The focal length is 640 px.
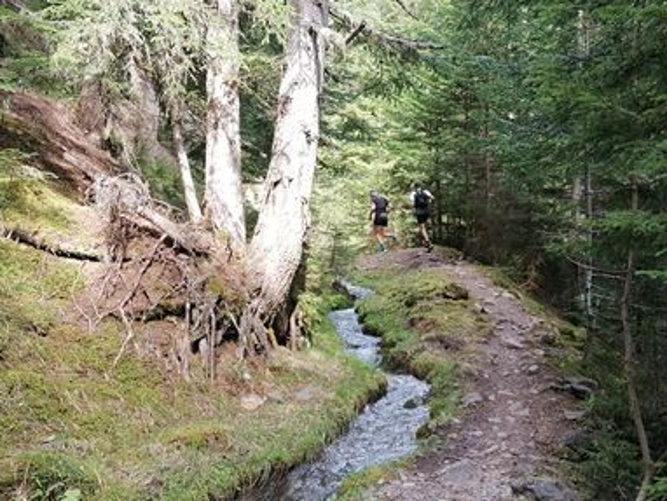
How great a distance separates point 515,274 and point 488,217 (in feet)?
6.53

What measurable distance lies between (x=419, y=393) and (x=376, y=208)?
9.55m

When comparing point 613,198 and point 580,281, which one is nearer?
point 613,198

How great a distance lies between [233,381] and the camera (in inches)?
329

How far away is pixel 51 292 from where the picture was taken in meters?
7.63

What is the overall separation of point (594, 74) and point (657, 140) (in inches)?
47.0

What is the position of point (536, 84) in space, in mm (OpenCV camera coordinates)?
(2293, -1864, 7069)

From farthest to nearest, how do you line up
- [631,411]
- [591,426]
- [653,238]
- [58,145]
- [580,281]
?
1. [580,281]
2. [58,145]
3. [591,426]
4. [631,411]
5. [653,238]

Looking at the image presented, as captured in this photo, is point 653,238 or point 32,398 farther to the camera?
point 32,398

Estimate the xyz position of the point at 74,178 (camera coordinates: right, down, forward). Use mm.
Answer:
(-3702, -1021, 9744)

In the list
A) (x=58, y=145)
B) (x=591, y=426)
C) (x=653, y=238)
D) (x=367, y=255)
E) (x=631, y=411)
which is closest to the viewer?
(x=653, y=238)

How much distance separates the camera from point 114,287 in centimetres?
813

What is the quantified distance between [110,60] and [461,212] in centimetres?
1231

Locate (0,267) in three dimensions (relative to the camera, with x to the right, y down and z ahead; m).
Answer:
(-3.60, 0.20, 7.42)

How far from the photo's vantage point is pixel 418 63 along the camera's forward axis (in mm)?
10390

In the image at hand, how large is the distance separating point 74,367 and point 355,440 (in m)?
3.50

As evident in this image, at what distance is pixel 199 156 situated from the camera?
14.5 m

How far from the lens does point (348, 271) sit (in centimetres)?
1685

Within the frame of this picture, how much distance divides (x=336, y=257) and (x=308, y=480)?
8373 mm

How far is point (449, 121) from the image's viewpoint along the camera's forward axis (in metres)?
17.5

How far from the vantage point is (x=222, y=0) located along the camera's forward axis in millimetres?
9287

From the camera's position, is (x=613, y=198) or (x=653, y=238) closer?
(x=653, y=238)

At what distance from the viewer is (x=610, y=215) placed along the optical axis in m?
4.80
